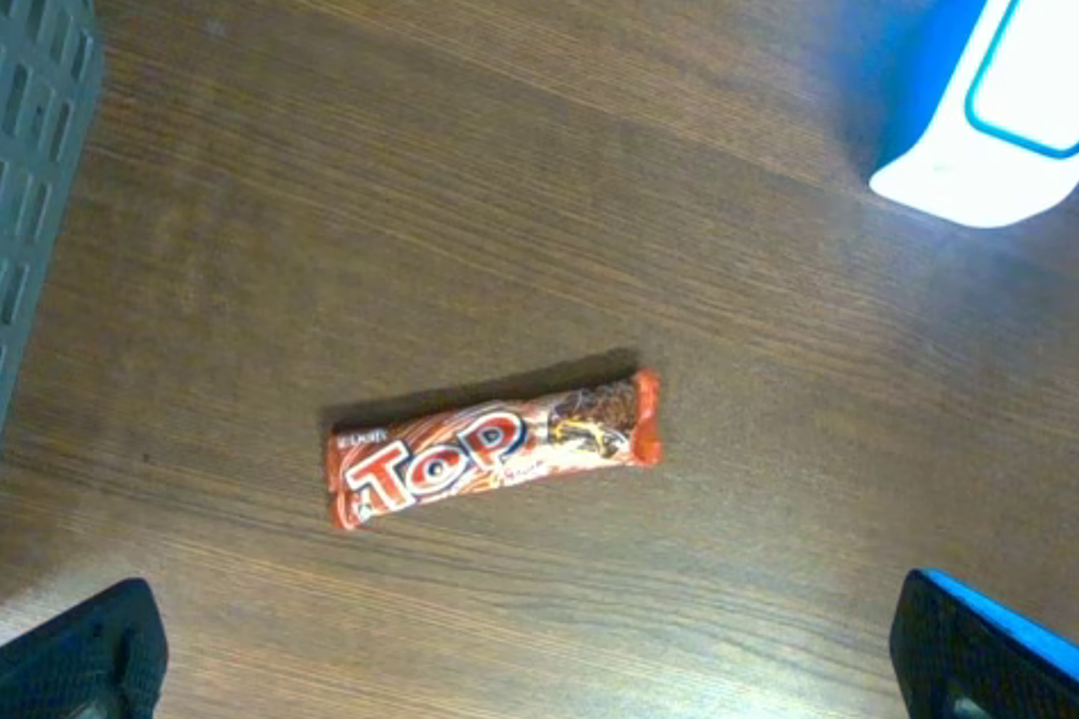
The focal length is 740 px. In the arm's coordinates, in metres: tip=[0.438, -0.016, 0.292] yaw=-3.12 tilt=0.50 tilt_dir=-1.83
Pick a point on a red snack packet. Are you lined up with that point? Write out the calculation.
Red snack packet: pixel (477, 448)
Going straight down, the gripper lands at: (446, 434)
Error right in the image ≈ 0.017 m
Error up in the image ≈ -0.007 m
Image right, in the arm's axes = (cos(yaw), sin(yaw)) = (cos(-3.12), sin(-3.12)) = (-1.000, -0.022)
Image up, in the arm's axes = (-sin(yaw), cos(yaw)) = (0.022, -1.000)
Move = error right × image right + error up × image up = 0.017 × (-1.000, -0.022) + (-0.007) × (0.022, -1.000) = (-0.017, 0.007) m
Goal = tip + move = (0.438, -0.016) + (-0.017, 0.007) = (0.421, -0.009) m
Distance to move = √((-0.017)² + 0.007²) = 0.018 m
Lined up (within 0.02 m)? 0.018 < 0.02, so yes
